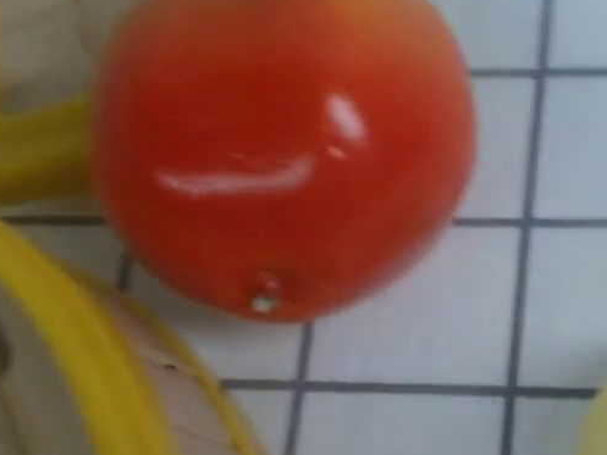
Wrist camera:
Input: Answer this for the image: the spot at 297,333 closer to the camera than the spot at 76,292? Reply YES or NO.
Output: NO
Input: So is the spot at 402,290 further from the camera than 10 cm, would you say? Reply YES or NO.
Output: YES
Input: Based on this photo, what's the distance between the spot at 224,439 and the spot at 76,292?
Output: roughly 4.7 cm
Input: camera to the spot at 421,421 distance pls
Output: The spot at 421,421 sits about 24.6 cm away.
